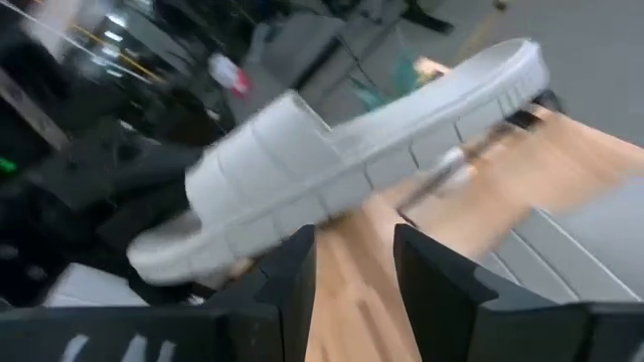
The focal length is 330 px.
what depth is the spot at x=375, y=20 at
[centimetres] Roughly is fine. 295cm.
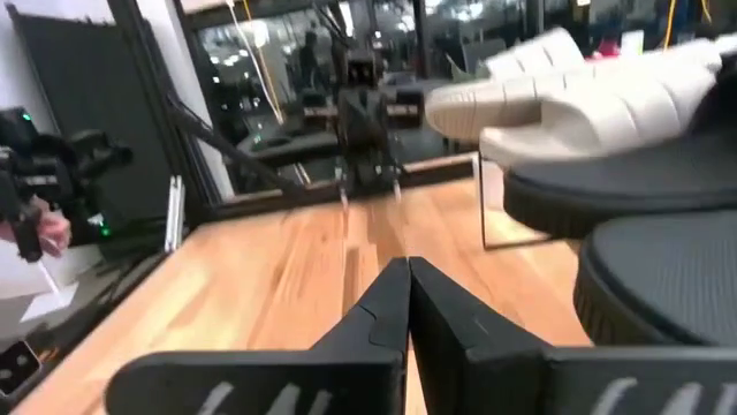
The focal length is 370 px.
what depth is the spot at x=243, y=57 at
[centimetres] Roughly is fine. 348cm.
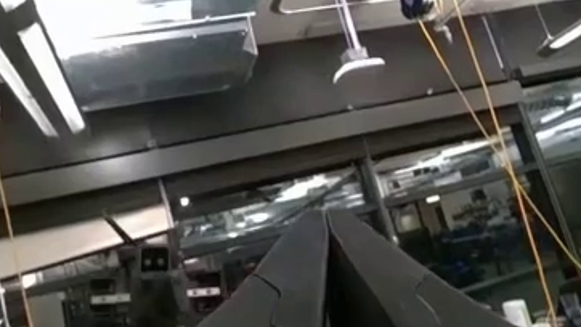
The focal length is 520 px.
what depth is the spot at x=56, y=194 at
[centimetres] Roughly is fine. 348cm.
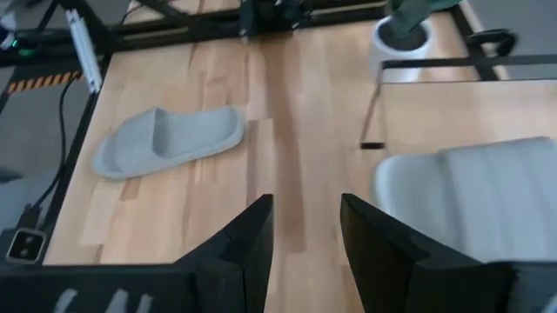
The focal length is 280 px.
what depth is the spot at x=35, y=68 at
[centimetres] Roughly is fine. 64cm.
